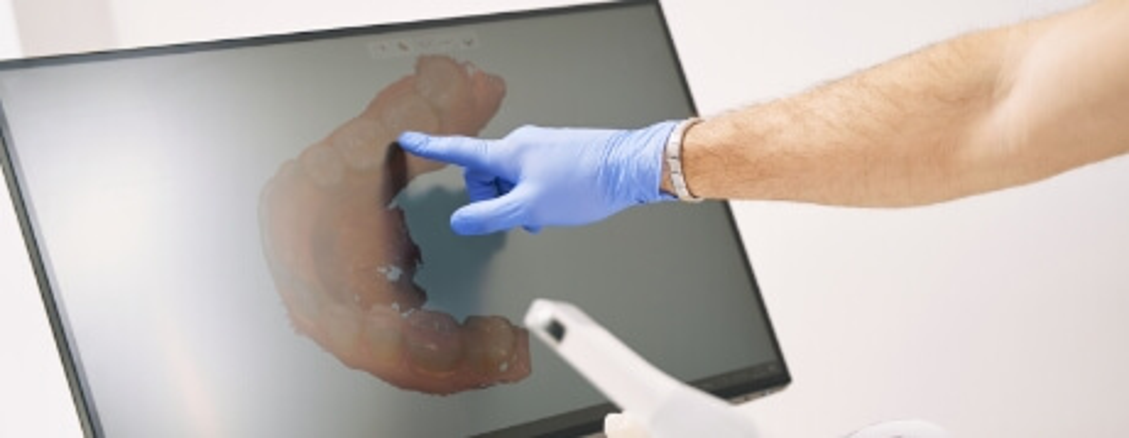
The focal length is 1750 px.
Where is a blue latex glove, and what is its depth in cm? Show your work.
Pixel: (549, 174)
Edges: (407, 150), (660, 170)
Apparent span = sqrt((660 - 407)^2 + (170 - 150)^2) = 254 px
Actual span: about 19.0 cm
Depth = focal length * actual span / apparent span = 1750 * 19.0 / 254 = 130.9 cm
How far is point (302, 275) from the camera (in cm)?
121.8
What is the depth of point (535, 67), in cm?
133.5
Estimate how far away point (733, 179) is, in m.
1.302
